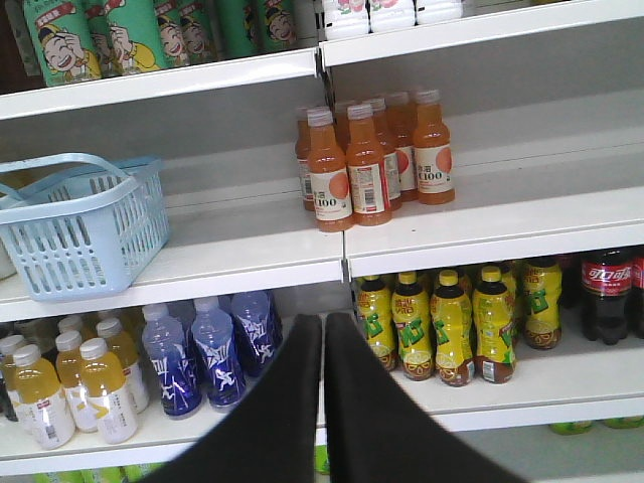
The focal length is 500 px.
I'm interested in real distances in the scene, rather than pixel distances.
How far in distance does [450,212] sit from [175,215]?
0.570 metres

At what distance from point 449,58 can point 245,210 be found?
1.646ft

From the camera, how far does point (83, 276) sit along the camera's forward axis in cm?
71.4

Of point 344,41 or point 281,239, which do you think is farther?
point 281,239

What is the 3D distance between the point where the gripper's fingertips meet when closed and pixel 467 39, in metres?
0.584

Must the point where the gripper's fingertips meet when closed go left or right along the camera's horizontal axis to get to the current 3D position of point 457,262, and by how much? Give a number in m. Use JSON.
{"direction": "right", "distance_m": 0.196}

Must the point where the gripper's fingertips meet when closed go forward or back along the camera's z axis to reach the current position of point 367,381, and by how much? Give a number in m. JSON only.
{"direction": "back", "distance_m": 0.035}

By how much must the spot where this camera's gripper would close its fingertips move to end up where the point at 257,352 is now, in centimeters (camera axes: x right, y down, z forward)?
(-12.3, 21.1, 83.5)

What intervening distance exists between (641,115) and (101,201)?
0.983 m

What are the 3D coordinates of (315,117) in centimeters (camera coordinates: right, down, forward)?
(-0.9, -17.5, 79.0)

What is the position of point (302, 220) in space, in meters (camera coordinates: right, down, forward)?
(-0.035, -0.011, 0.915)

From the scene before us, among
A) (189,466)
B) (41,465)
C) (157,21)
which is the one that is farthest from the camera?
(41,465)

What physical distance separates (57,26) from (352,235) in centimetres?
50.4

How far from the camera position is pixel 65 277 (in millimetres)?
719

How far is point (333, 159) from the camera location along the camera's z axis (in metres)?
0.801

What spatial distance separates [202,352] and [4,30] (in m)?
0.680

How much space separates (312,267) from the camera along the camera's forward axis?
73.7 centimetres

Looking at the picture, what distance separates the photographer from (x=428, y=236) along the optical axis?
0.755 m

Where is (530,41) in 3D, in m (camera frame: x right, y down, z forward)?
(0.394, -0.349, 0.942)

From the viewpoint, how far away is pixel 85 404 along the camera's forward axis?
0.880 m

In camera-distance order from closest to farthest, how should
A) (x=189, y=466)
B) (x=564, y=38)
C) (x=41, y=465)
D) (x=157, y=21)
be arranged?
(x=189, y=466)
(x=157, y=21)
(x=41, y=465)
(x=564, y=38)

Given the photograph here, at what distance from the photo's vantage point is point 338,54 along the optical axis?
2.060 ft

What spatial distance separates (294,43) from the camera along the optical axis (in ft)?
2.932

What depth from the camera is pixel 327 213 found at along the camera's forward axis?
0.828 metres

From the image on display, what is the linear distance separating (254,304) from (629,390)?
25.32 inches

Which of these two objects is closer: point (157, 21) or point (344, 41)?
point (344, 41)

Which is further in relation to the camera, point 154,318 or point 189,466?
point 154,318
